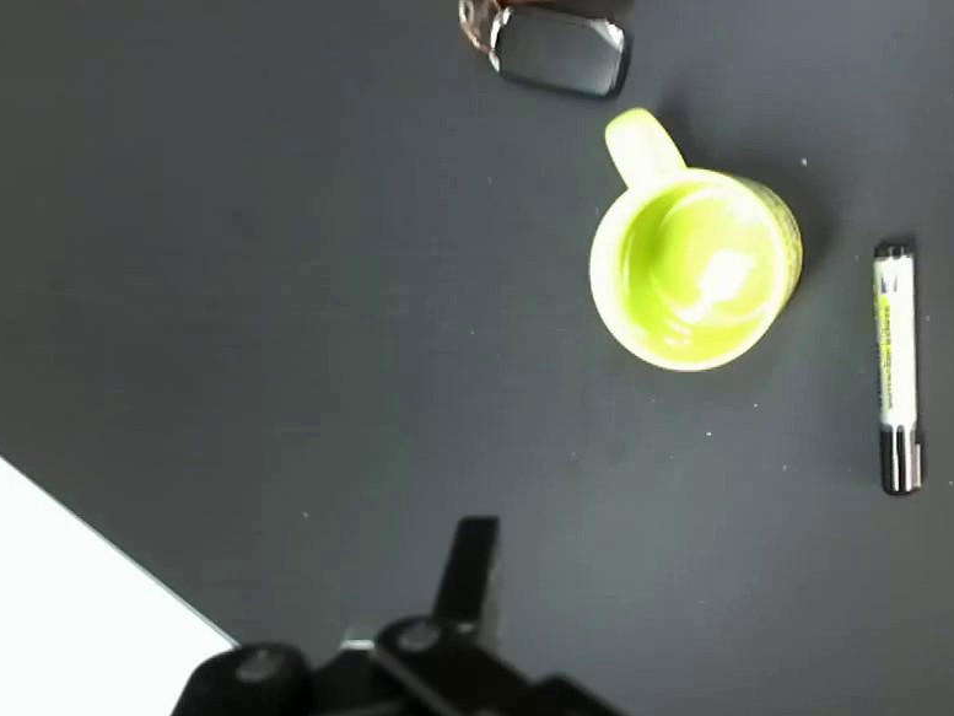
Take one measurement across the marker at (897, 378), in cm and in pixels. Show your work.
Actual size ≈ 13.0 cm
Opposite edges: (893, 240), (902, 495)
Size in the image = √((902 − 893)² + (495 − 240)²) = 255 px
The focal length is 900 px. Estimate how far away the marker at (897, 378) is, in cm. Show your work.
Depth = focal length × actual size ÷ size in the image = 900 × 13.0 ÷ 255 = 45.9 cm
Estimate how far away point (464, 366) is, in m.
0.546
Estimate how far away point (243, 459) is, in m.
0.618
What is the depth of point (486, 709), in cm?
9.4
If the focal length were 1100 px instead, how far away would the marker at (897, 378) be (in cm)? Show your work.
Depth = focal length × actual size ÷ size in the image = 1100 × 13.0 ÷ 255 = 56.1 cm
